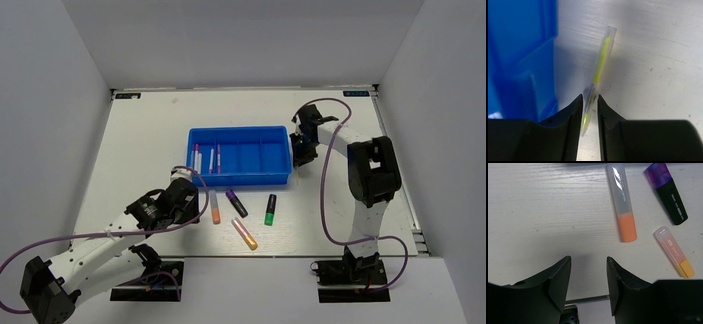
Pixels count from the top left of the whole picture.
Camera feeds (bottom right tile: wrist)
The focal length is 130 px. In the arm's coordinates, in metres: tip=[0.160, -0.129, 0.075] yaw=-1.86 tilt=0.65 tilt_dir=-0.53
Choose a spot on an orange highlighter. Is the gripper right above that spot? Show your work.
Orange highlighter: at (624, 210)
Where the gripper would land: (582, 244)
Offset right in the picture: about 0.061 m
Offset up in the picture: about 0.055 m
Picture right, in the arm's axes = (cos(yaw), sin(yaw)) = (cos(-1.86), sin(-1.86)) = (-0.285, -0.958)
Picture up, in the arm's axes = (-sin(yaw), cos(yaw)) = (0.958, -0.285)
Move = offset right * picture right + offset up * picture up = 0.061 * (-0.285, -0.958) + 0.055 * (0.958, -0.285) = (0.035, -0.074) m
Goal = tip + move = (0.160, -0.129) + (0.035, -0.074) = (0.195, -0.203) m
Distance to move = sqrt(0.035^2 + (-0.074)^2) = 0.082 m
Lined up (within 0.02 m)? 0.082 >= 0.02, so no
